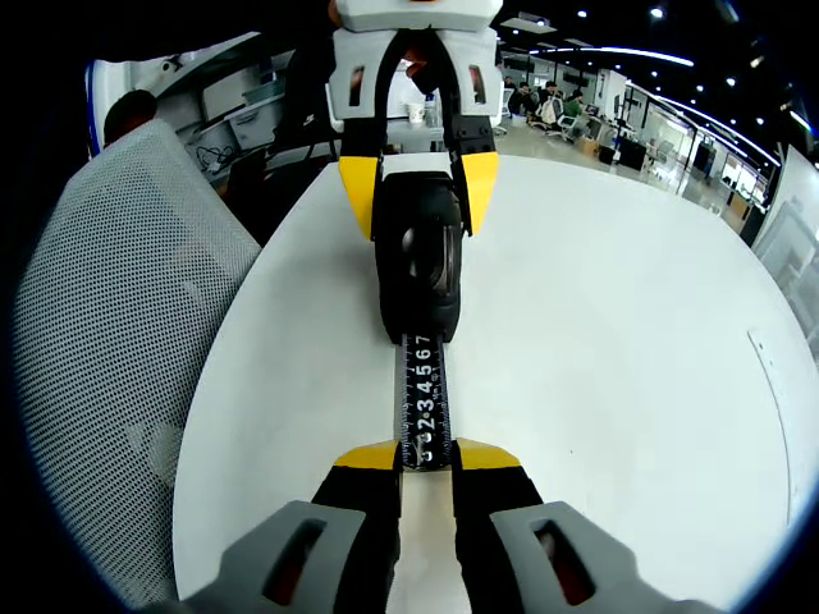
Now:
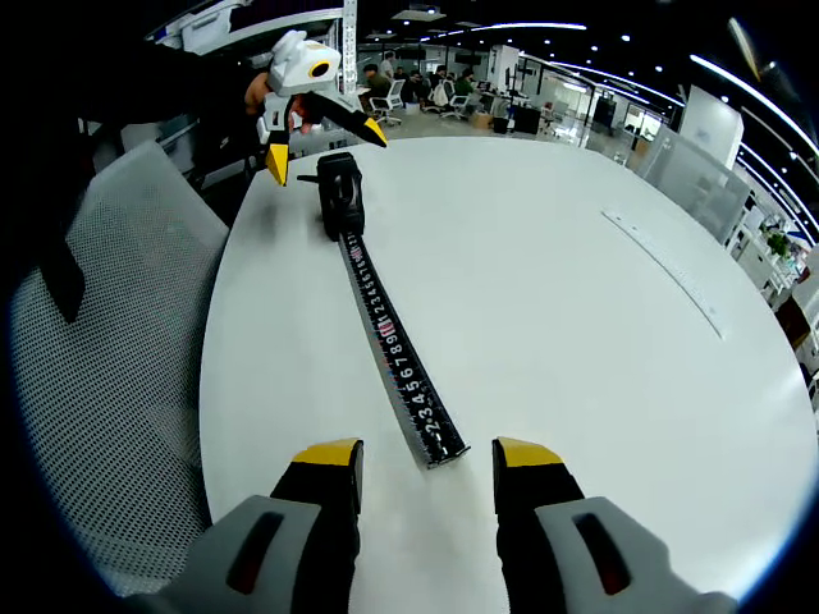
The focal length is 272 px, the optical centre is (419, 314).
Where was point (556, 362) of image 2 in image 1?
out of view
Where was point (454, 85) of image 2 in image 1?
[563, 104]
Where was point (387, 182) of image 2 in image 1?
[502, 223]
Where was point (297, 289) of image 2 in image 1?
[313, 434]
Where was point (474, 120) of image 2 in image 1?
[579, 145]
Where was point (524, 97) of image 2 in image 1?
[630, 129]
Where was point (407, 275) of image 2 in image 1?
hidden
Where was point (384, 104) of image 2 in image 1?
hidden
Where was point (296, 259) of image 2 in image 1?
[327, 357]
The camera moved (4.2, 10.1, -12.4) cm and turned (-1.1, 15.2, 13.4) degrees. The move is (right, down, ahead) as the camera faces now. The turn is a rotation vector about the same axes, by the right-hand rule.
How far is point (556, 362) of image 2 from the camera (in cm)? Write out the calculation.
Same point in image 1: out of view, so can't triangulate
Depth by eye ≈ 19.1 cm
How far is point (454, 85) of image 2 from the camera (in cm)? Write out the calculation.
Same point in image 1: (563, 104)
Lens distortion: too large to triangulate
Depth by eye ≈ 348.9 cm
